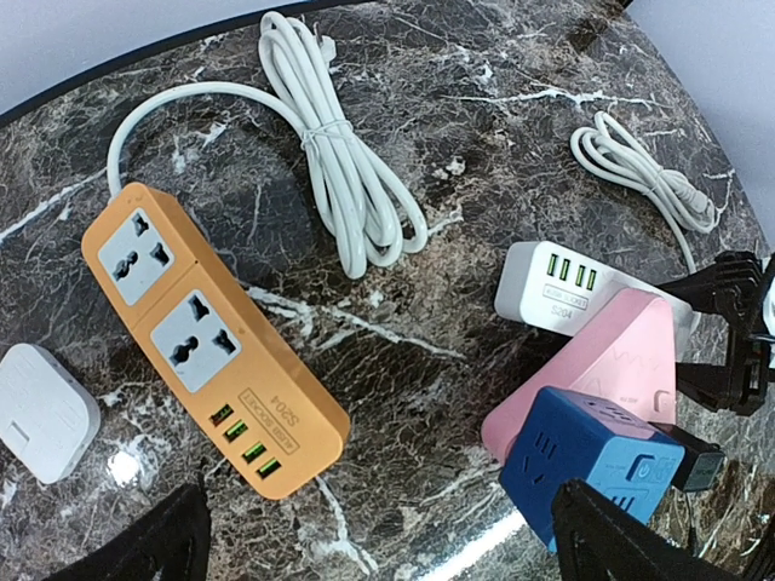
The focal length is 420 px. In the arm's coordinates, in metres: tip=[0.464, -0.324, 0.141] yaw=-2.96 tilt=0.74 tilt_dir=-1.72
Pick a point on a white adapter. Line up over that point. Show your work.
White adapter: at (50, 416)
Where the gripper would land: (331, 466)
Offset right in the picture ≈ -0.142 m
Offset up in the picture ≈ 0.013 m
Picture right, in the arm's axes = (cos(yaw), sin(yaw)) = (cos(-2.96), sin(-2.96)) = (-0.984, -0.181)
Picture up, in the arm's axes = (-sin(yaw), cos(yaw)) = (0.181, -0.984)
Move = offset right × picture right + offset up × picture up = -0.142 × (-0.984, -0.181) + 0.013 × (0.181, -0.984) = (0.142, 0.013) m
New position = tip + move = (0.464, -0.324) + (0.142, 0.013) = (0.606, -0.311) m
Length of the move = √(0.142² + 0.013²) = 0.143 m
Lined up already (within 0.02 m)? 0.143 ≥ 0.02, so no
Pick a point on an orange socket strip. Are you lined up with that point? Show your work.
Orange socket strip: at (222, 357)
Where the gripper would land: (331, 466)
Offset right in the picture ≈ -0.047 m
Offset up in the picture ≈ 0.047 m
Picture right, in the arm's axes = (cos(yaw), sin(yaw)) = (cos(-2.96), sin(-2.96)) = (-0.984, -0.181)
Picture up, in the arm's axes = (-sin(yaw), cos(yaw)) = (0.181, -0.984)
Move = offset right × picture right + offset up × picture up = -0.047 × (-0.984, -0.181) + 0.047 × (0.181, -0.984) = (0.055, -0.038) m
New position = tip + move = (0.464, -0.324) + (0.055, -0.038) = (0.519, -0.362) m
Length of the move = √(0.055² + (-0.038)²) = 0.067 m
Lined up (within 0.02 m)? 0.067 ≥ 0.02, so no
